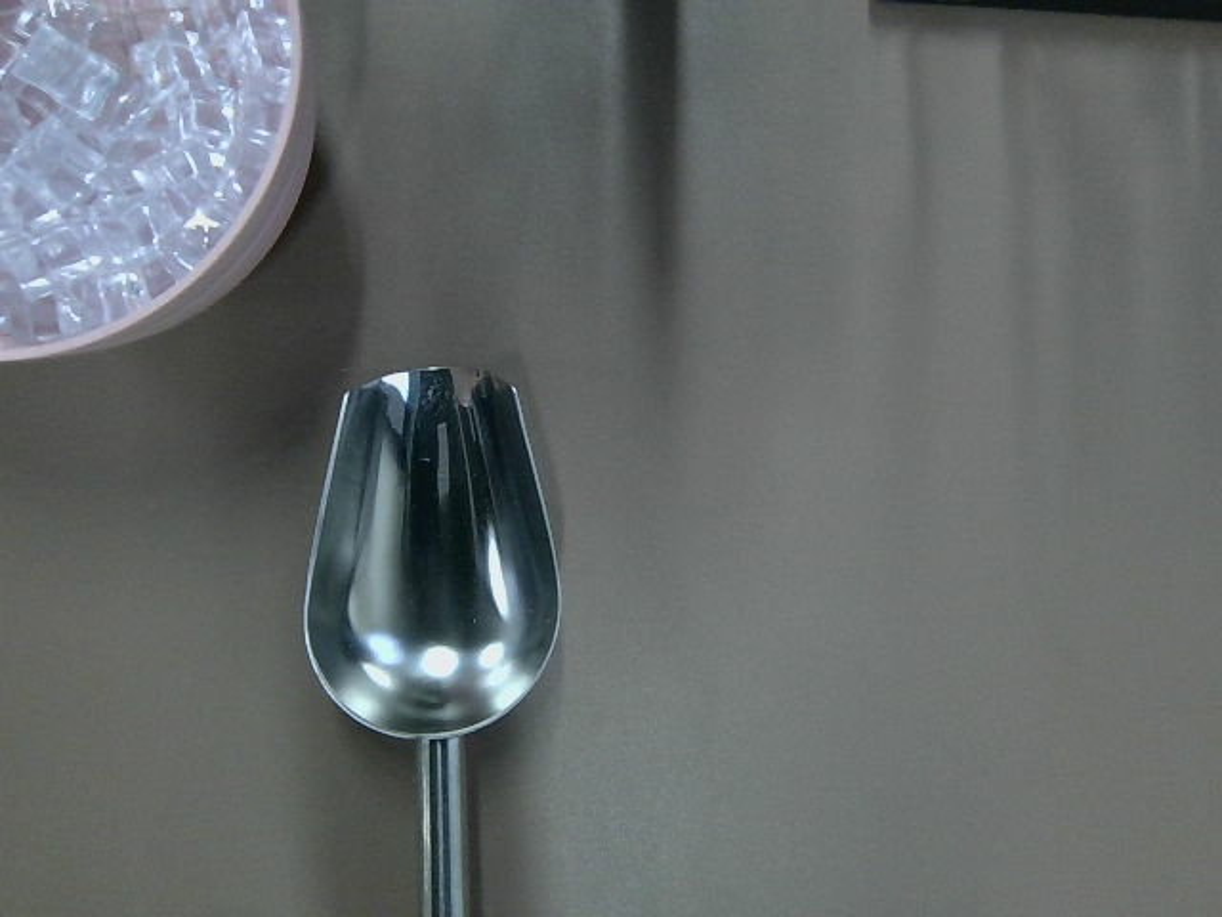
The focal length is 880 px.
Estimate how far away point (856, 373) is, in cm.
38.5
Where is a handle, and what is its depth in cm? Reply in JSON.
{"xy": [443, 845], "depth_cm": 32.9}
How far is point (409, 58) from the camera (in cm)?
38.5
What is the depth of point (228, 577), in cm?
37.9
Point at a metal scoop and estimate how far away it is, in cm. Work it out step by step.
Location: (434, 587)
Edge pixels: (308, 642), (552, 642)
Size in pixels = 552 − 308 = 244 px
Real size ≈ 9.4 cm
Distance from the camera = focal length × real size ÷ size in pixels = 880 × 9.4 ÷ 244 = 33.9 cm
